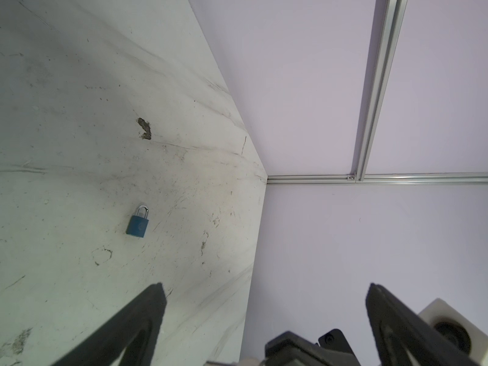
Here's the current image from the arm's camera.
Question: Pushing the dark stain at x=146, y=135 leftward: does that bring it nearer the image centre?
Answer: no

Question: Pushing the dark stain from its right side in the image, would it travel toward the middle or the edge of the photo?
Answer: the edge

